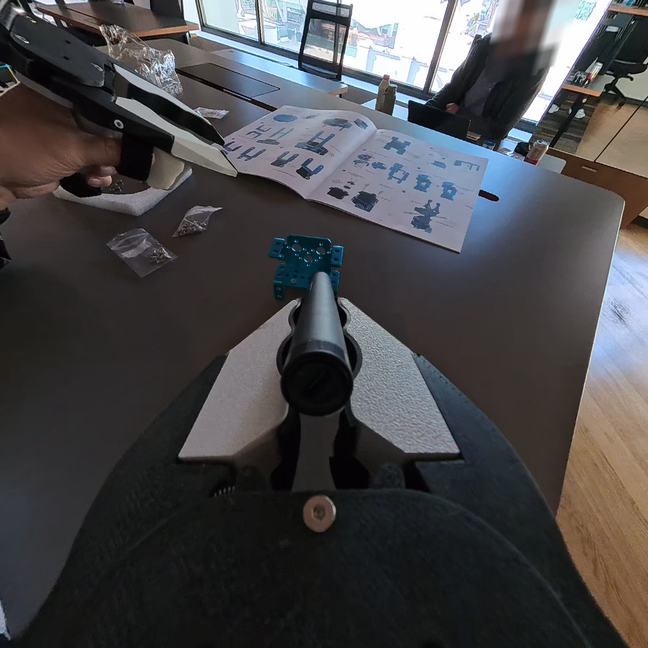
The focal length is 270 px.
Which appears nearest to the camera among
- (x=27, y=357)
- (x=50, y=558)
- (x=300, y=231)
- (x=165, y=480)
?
(x=165, y=480)

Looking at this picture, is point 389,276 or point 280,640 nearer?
point 280,640

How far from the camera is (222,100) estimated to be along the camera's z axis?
0.56 meters

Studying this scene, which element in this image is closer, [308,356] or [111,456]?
[308,356]

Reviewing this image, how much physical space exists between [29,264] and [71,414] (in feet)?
0.60

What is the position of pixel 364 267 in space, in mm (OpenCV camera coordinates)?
(44, -61, 298)

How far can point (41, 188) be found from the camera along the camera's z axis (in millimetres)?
235

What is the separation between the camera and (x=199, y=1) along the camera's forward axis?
3.81 meters

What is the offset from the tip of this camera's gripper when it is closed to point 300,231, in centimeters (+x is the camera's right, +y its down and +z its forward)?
(-2.7, -9.8, 17.3)

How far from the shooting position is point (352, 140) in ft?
1.52

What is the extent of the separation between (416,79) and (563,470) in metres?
3.95

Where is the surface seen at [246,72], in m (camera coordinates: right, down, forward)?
(-0.192, -0.627, 0.678)

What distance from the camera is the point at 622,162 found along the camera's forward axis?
194.1cm

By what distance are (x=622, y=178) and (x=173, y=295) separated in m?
3.06

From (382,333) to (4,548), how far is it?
0.23 metres

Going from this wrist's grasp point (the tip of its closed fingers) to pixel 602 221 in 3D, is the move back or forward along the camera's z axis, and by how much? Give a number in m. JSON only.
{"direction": "forward", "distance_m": 0.231}

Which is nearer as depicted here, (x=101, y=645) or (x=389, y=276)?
(x=101, y=645)

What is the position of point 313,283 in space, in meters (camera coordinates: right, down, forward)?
(-0.006, -0.022, 0.146)

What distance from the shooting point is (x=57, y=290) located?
251 mm

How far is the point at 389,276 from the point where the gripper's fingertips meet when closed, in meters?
0.16

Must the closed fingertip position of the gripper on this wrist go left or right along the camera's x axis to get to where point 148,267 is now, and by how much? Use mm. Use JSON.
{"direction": "left", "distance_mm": 176}

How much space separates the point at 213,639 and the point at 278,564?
1.1 centimetres

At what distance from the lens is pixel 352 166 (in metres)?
0.42

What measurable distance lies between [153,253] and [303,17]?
4.58 m

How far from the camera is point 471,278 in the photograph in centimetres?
29.9

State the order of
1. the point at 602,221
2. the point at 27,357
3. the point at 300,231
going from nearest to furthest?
the point at 27,357 < the point at 300,231 < the point at 602,221

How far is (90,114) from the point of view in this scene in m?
0.20
